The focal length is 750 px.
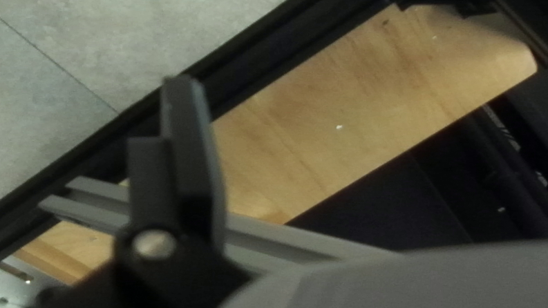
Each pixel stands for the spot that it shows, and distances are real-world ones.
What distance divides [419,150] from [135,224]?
0.468 meters

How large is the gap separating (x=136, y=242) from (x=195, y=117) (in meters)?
0.030

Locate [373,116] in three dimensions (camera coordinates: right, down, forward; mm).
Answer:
(50, -20, 403)

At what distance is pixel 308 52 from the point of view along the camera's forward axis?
32.6 cm

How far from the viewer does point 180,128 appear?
12.7 centimetres

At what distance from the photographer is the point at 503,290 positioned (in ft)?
0.280

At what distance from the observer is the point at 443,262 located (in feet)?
0.289

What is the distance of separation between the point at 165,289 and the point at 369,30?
274 mm

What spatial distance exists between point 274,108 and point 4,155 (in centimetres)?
13.3

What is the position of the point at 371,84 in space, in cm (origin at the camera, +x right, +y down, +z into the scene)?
(4.7, -3.5, 38.5)

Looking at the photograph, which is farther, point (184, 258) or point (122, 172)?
point (122, 172)

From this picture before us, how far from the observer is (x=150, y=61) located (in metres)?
0.322

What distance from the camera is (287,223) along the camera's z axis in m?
0.450

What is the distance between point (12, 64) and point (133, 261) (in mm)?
219

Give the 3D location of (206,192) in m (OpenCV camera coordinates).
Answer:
(-0.010, 0.006, 0.115)

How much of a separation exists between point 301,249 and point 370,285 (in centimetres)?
17.6

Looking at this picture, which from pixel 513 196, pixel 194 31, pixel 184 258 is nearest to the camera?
pixel 184 258

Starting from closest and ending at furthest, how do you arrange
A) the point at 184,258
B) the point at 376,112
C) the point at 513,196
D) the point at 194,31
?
the point at 184,258 → the point at 194,31 → the point at 376,112 → the point at 513,196

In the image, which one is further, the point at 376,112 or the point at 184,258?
the point at 376,112

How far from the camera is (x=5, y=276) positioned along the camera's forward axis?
0.417 m

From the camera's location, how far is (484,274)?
87mm

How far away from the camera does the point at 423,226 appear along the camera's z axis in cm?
57.3

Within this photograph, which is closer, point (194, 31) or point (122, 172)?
point (194, 31)
